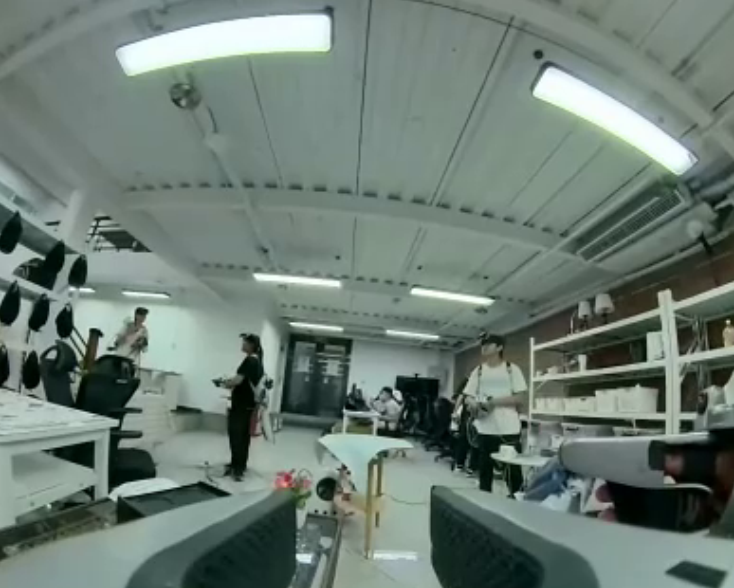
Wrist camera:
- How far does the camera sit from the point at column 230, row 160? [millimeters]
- Looks like 2409 millimeters.
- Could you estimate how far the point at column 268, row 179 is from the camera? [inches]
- Estimated at 107.3 inches.
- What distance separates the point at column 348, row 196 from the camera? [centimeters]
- 283.3 centimeters or so.
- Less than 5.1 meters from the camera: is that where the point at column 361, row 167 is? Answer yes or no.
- Yes
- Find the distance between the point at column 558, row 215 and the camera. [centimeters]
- I'd estimate 262.4 centimeters.
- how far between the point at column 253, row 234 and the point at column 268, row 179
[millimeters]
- Somewhere around 1148 millimeters.
